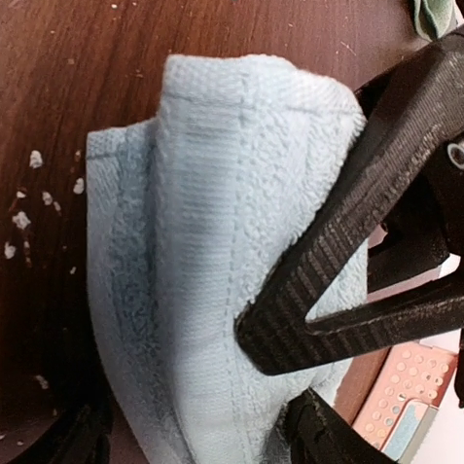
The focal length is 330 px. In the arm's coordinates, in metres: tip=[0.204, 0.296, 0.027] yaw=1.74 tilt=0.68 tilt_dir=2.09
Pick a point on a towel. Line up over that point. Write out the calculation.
Towel: at (202, 191)
Where the gripper would land: (198, 405)
Gap right in the picture ≈ -0.013 m
Gap up in the picture ≈ 0.067 m
Picture right, in the arm's axes = (cos(yaw), sin(yaw)) = (cos(1.74), sin(1.74)) = (-0.168, 0.986)
Picture up, in the arm's axes = (-sin(yaw), cos(yaw)) = (-0.986, -0.168)
Move = gap right · picture right + gap up · picture up = -0.013 · (-0.168, 0.986) + 0.067 · (-0.986, -0.168) = (-0.064, -0.024) m
Goal = tip + move = (0.204, 0.296) + (-0.064, -0.024) = (0.140, 0.272) m
Distance to move = √((-0.064)² + (-0.024)²) = 0.068 m
Lined up to begin with (within 0.02 m)? 0.068 ≥ 0.02, so no
